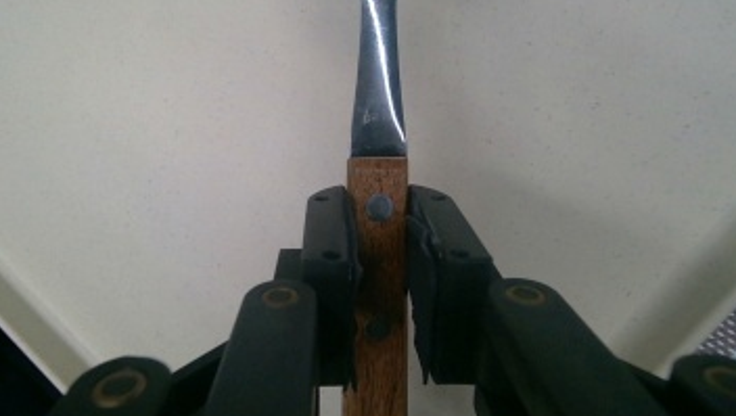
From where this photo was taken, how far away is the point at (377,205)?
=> ~0.091 metres
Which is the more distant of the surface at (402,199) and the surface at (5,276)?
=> The surface at (5,276)
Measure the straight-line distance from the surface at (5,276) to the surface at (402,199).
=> ~0.180 metres
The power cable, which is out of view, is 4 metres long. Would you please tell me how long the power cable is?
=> 4 metres
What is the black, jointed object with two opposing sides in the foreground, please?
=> A gripper
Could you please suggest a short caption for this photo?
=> Gripper holding a wooden-handled utensil
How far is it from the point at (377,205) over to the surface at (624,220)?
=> ~0.078 metres
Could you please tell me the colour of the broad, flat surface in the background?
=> It is off-white.
